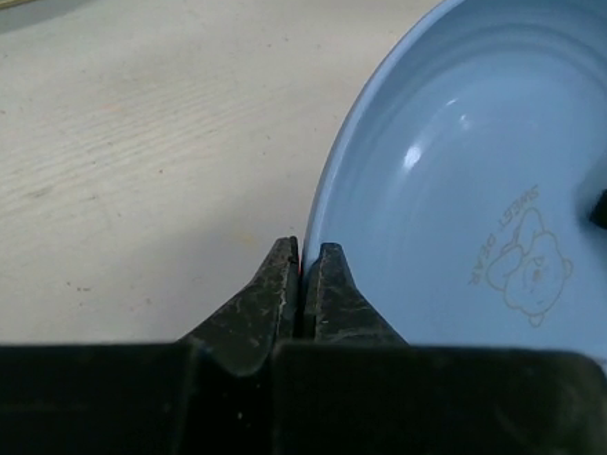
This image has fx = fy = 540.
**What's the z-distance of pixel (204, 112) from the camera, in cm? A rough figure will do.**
about 32 centimeters

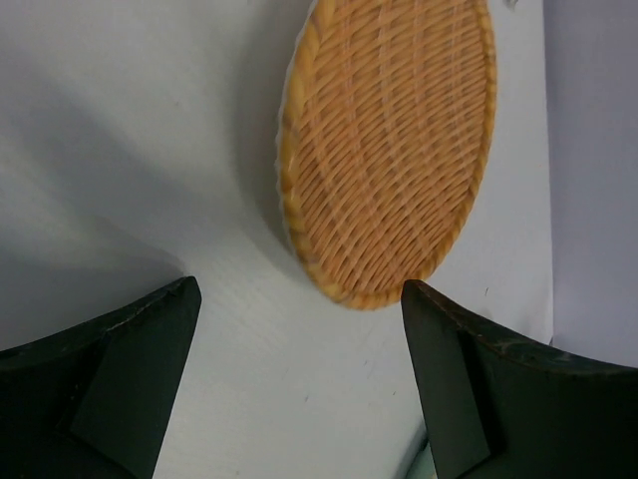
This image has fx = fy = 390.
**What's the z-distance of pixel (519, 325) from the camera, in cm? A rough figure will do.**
about 54 centimeters

